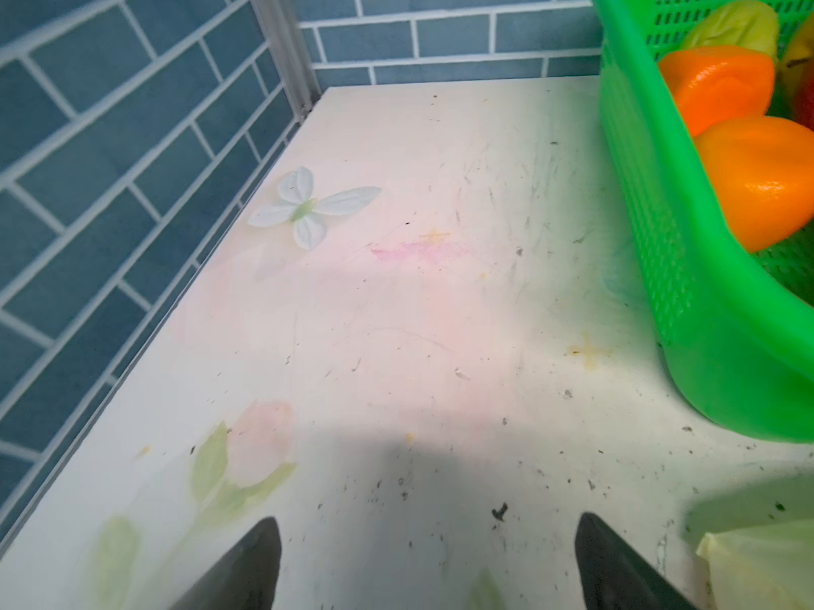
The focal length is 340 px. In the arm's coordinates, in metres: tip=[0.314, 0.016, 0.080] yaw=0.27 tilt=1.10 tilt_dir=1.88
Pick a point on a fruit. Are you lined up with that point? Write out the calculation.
Fruit: pixel (764, 174)
Spot straight below the gripper: (436, 558)
Gap right in the image: about 0.176 m
Gap up in the image: about 0.148 m
Image right, in the arm's axes = (cos(yaw), sin(yaw)) = (cos(0.27), sin(0.27)) = (0.964, 0.267)
Image up, in the arm's axes = (-sin(yaw), cos(yaw)) = (-0.267, 0.964)
Move = gap right * image right + gap up * image up = 0.176 * (0.964, 0.267) + 0.148 * (-0.267, 0.964) = (0.130, 0.190) m
Target = tip + move = (0.314, 0.016) + (0.130, 0.190) = (0.444, 0.206) m
Distance to move = sqrt(0.130^2 + 0.190^2) = 0.230 m
Lined up (within 0.02 m)? 0.230 >= 0.02, so no
